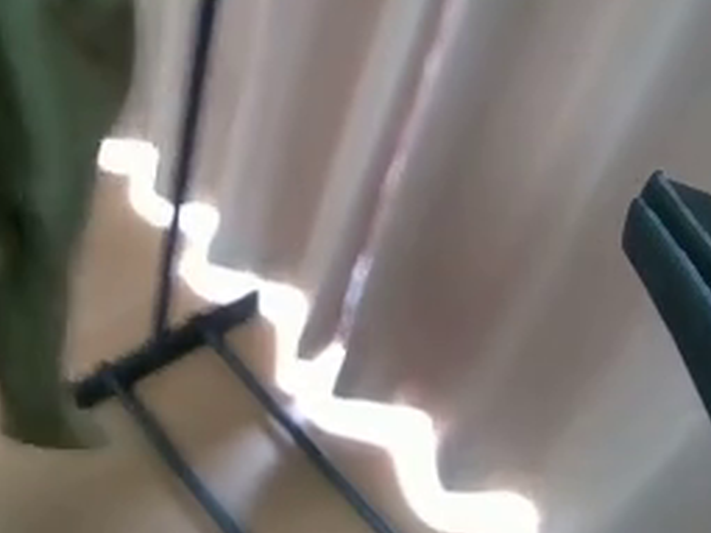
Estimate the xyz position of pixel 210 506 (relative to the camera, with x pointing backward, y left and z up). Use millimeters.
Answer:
(-1095, 178, -292)

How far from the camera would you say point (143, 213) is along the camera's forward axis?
135.5 centimetres

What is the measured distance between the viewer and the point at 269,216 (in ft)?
3.978

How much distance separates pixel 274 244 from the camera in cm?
124.2

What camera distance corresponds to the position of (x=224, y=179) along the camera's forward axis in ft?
4.052

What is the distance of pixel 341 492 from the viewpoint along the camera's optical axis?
114.2 cm

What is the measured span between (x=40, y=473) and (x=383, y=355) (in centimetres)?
46.9

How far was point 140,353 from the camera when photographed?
120.4cm

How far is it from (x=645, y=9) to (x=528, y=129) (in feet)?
0.545

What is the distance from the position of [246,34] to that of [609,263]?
1.561ft

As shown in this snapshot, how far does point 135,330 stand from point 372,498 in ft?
1.274

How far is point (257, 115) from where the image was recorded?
1110 millimetres

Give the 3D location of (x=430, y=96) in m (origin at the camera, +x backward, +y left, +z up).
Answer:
(-0.923, -0.073, 0.172)

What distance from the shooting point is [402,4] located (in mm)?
874

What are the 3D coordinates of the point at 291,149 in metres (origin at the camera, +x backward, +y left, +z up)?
(-1.105, 0.080, 0.144)

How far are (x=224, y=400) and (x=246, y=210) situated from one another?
0.855 feet

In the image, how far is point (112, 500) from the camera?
1081mm
